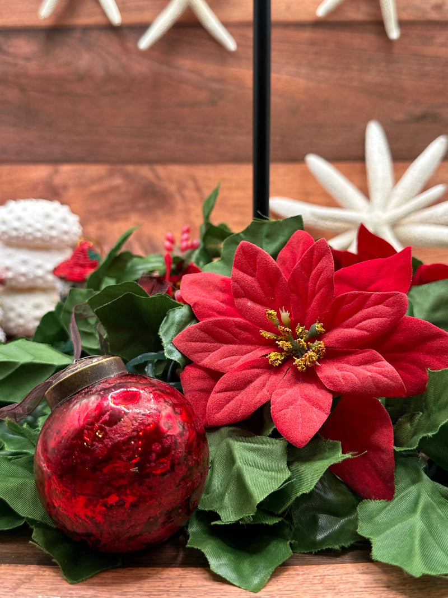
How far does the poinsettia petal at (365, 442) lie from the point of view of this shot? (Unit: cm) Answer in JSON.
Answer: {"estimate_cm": 36.6}
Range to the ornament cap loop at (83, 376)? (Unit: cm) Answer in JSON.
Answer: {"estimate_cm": 35.1}
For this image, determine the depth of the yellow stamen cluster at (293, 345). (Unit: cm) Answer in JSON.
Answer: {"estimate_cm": 38.1}
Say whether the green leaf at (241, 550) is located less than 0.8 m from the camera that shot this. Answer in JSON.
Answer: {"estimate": true}
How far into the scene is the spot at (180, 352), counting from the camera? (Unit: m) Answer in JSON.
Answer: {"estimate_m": 0.389}
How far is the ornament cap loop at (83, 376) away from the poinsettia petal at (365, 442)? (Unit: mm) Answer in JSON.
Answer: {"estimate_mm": 129}
